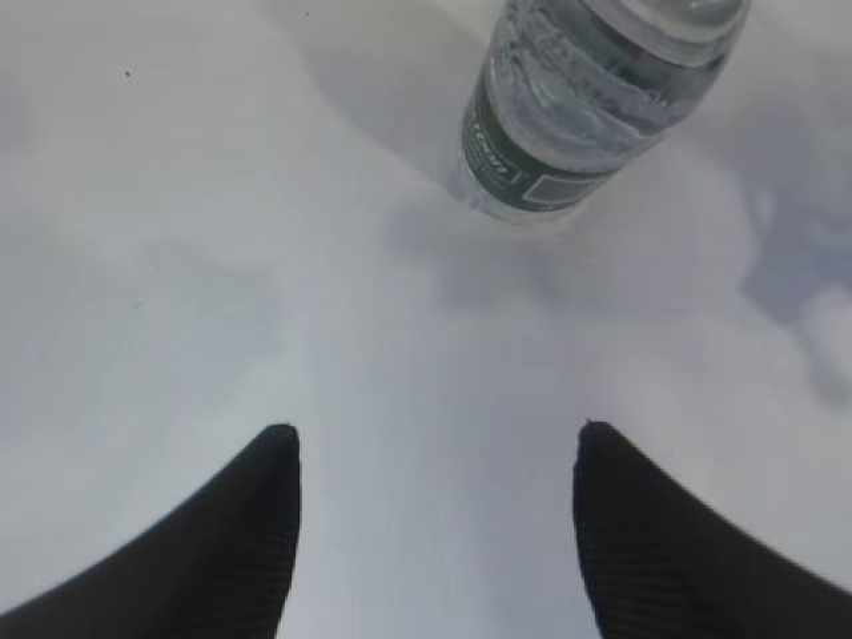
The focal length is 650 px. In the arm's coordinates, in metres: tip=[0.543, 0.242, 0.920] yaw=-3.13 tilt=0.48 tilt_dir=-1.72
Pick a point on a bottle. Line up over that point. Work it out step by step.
Bottle: pixel (586, 108)
Going straight down, the gripper lands at: (403, 415)
Offset right in the picture ≈ 0.039 m
Offset up in the picture ≈ 0.083 m
Picture right, in the arm's axes = (cos(yaw), sin(yaw)) = (cos(-3.13), sin(-3.13)) = (-1.000, -0.012)
Picture up, in the arm's axes = (-sin(yaw), cos(yaw)) = (0.012, -1.000)
Move = offset right × picture right + offset up × picture up = 0.039 × (-1.000, -0.012) + 0.083 × (0.012, -1.000) = (-0.038, -0.083) m
Target = tip + move = (0.543, 0.242) + (-0.038, -0.083) = (0.505, 0.159) m
Length of the move = √((-0.038)² + (-0.083)²) = 0.091 m
Already lined up (within 0.02 m)? 0.091 ≥ 0.02, so no
